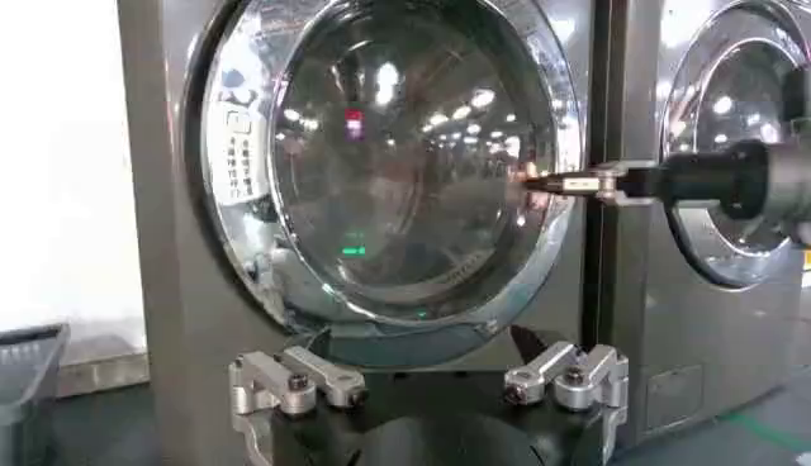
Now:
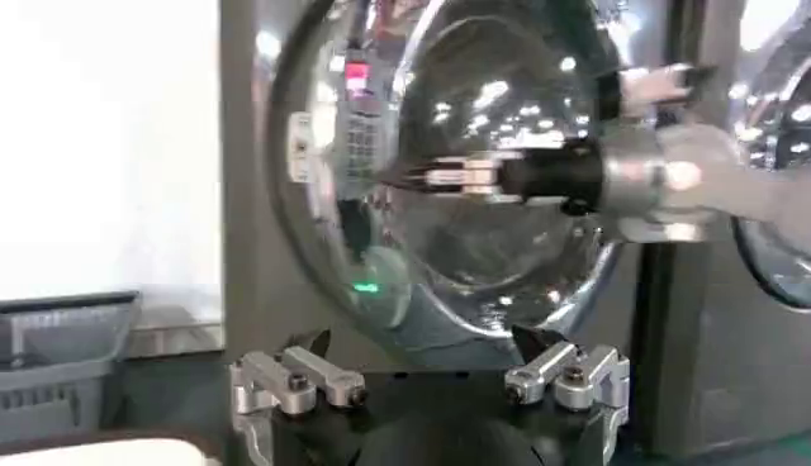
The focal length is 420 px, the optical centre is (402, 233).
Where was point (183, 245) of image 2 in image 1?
[115, 268]
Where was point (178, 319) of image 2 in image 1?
[113, 350]
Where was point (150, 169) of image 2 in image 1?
[70, 188]
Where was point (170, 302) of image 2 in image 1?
[102, 331]
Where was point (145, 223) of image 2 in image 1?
[68, 248]
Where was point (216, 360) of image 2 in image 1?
[159, 390]
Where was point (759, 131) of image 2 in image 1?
[684, 124]
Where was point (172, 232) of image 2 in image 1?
[102, 255]
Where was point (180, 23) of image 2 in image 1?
[95, 30]
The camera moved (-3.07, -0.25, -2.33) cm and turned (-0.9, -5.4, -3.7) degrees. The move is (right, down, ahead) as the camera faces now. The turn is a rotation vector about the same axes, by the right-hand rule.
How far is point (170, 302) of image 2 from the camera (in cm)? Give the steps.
Same point in image 1: (102, 331)
Lens distortion: small
Without the rotation = (102, 331) rotated by (0.9, 5.4, 3.7) degrees = (154, 301)
Disparity in x = 154 - 170 = -16 px
Pixels from centre = 154 - 402 = -248 px
Depth = (focal length * move right - pixels from centre * move ahead) / disparity = (420 * (-3.07) - (-248) * (-2.33)) / (-16) = (-1289.4 - 577.84) / (-16) = -1867.24 / (-16) = 116.7 cm
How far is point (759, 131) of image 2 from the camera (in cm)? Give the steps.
Same point in image 1: (684, 124)
Lens distortion: small
Without the rotation = (684, 124) rotated by (0.9, 5.4, 3.7) degrees = (754, 130)
Disparity in x = 754 - 759 = -5 px, too small to triangulate
Depth by eye ≈ 70.9 cm
